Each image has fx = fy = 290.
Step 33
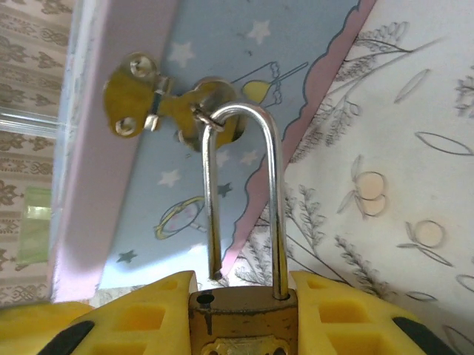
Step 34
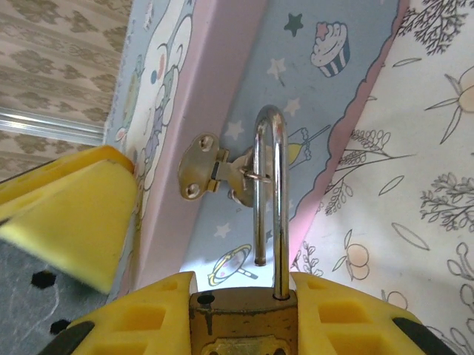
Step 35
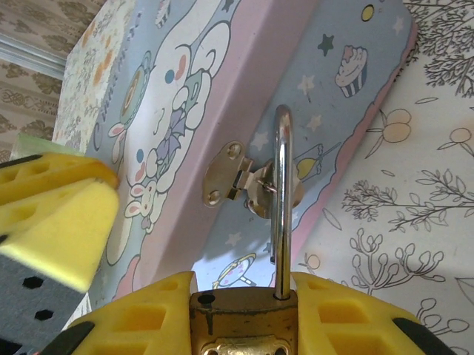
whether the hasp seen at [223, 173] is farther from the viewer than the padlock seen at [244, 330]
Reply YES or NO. YES
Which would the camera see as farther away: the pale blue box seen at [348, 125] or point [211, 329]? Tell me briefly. It would be the pale blue box seen at [348, 125].
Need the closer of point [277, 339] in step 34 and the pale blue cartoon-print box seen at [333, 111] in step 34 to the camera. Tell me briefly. It looks like point [277, 339] in step 34 is nearer.
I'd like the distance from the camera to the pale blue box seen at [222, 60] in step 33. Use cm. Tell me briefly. 8.0 cm, roughly.
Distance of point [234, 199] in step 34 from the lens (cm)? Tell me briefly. Its depth is about 10.5 cm.
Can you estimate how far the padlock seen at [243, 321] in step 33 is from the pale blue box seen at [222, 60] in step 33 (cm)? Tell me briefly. Around 6.9 cm, point to point.
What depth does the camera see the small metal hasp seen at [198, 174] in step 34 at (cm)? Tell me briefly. Approximately 9.3 cm.
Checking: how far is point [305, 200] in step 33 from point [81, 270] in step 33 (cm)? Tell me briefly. Close to 8.4 cm.
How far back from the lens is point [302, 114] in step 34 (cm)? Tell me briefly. The camera is 10.7 cm from point [302, 114] in step 34.
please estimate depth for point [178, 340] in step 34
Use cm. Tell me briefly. Maybe 5.8 cm.
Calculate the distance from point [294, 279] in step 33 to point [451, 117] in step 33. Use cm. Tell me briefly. Roughly 6.0 cm in a straight line.
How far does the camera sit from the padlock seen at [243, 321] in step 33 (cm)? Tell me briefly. About 7.0 cm from the camera.
